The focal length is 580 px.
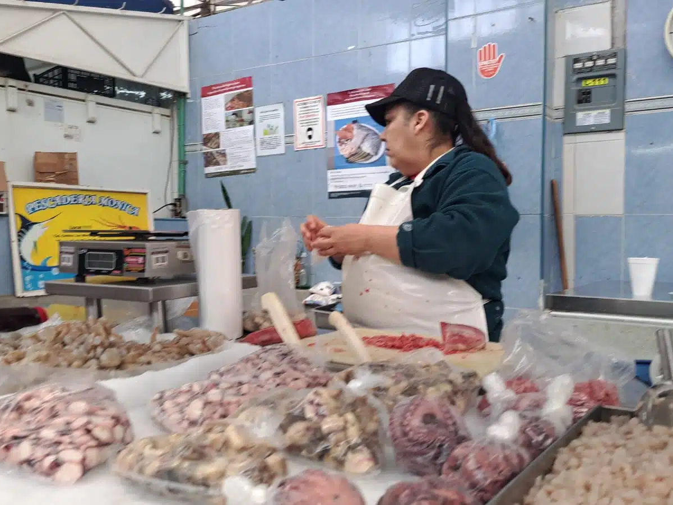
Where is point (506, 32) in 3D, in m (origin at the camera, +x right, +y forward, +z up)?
(0.92, 3.08, 1.19)

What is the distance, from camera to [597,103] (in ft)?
9.88

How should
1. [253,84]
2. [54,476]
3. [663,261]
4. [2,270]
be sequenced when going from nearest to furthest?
[54,476] < [663,261] < [2,270] < [253,84]

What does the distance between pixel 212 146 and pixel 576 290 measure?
2.91 meters

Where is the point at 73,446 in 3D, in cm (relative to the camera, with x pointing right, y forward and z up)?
(-33, 74, -25)

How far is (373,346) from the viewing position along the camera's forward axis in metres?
1.40

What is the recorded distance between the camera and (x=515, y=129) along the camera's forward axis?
3.10 meters

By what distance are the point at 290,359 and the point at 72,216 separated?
311cm

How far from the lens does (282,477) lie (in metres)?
0.64

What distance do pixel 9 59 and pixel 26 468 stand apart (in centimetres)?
356

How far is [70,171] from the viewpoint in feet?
12.3

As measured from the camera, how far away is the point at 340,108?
12.6ft

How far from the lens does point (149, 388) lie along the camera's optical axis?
3.58 feet

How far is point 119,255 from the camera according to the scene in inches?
73.9

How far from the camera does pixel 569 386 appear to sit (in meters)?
0.88

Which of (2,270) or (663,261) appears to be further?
(2,270)

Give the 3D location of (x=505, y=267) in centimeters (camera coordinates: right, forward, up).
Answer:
(54, 183, -5)

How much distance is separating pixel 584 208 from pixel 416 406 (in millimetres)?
2678

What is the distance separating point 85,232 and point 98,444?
1653 mm

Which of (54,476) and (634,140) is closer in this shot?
(54,476)

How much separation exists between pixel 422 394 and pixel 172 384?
51cm

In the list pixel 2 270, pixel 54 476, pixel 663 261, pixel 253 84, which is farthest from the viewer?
pixel 253 84

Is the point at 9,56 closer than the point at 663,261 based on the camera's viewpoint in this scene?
No
